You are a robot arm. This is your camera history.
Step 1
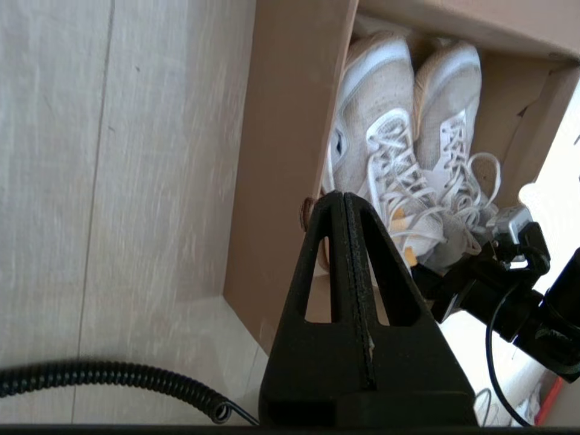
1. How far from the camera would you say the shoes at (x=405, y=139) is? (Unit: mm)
367 mm
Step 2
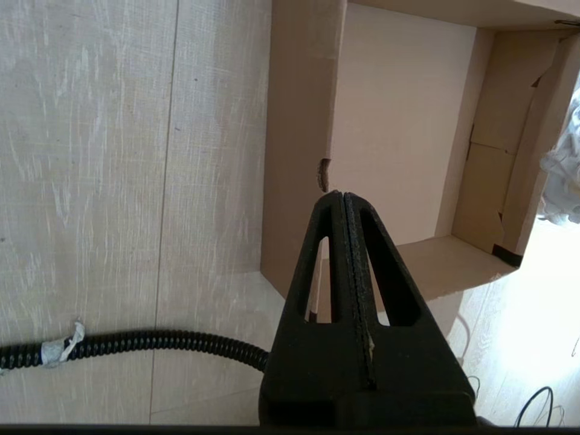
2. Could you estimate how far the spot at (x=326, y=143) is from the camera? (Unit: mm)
301 mm
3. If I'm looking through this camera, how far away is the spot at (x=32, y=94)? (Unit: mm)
307 mm
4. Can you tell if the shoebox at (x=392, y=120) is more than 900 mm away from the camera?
nope
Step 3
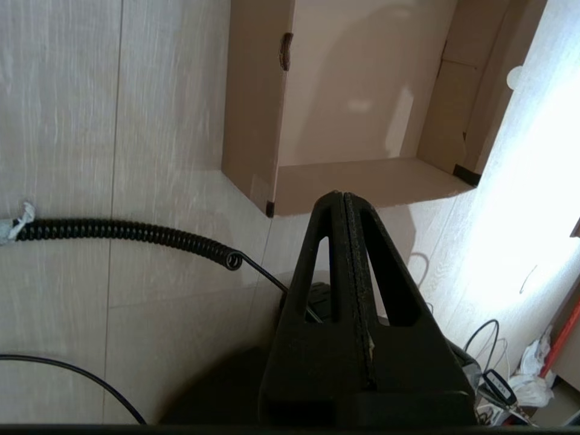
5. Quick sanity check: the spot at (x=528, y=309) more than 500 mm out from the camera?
yep
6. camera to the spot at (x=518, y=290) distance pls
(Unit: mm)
1070 mm
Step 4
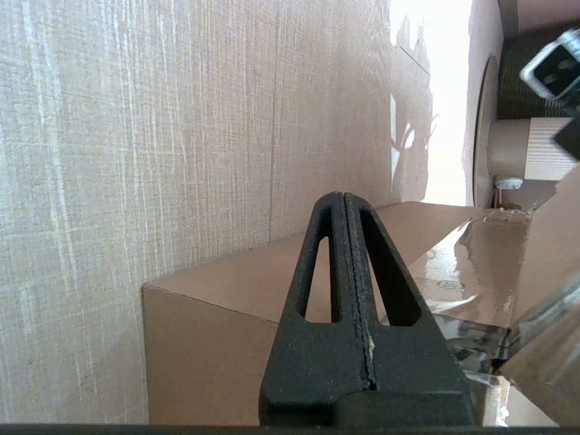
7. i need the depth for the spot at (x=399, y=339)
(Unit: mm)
74 mm
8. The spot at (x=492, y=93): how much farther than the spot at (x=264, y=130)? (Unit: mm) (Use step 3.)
117 mm
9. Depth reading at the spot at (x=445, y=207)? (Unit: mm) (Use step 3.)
711 mm
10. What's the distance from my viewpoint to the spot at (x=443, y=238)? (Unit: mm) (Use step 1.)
381 mm
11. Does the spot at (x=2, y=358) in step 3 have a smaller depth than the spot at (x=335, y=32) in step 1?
nope
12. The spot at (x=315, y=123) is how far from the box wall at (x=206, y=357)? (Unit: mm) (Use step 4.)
164 mm
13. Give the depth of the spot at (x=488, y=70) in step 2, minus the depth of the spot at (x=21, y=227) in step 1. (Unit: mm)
209 mm
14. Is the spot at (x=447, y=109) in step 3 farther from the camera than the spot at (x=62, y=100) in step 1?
yep
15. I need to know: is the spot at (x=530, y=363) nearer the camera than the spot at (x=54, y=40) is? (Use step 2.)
nope
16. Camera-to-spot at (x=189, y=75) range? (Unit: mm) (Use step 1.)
308 mm
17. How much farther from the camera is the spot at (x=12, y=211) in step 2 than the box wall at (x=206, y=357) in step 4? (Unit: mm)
188 mm
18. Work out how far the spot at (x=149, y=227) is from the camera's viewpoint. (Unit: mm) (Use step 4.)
151 mm
